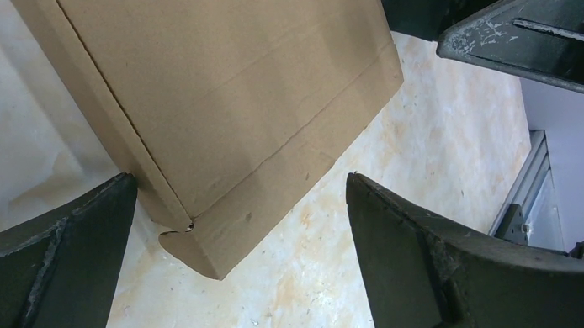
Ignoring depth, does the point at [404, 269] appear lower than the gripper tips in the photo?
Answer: yes
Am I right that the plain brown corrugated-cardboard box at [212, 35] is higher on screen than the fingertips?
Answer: yes
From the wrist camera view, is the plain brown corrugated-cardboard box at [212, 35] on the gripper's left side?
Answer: yes
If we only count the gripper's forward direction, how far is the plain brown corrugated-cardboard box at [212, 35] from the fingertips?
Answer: 2.1 inches
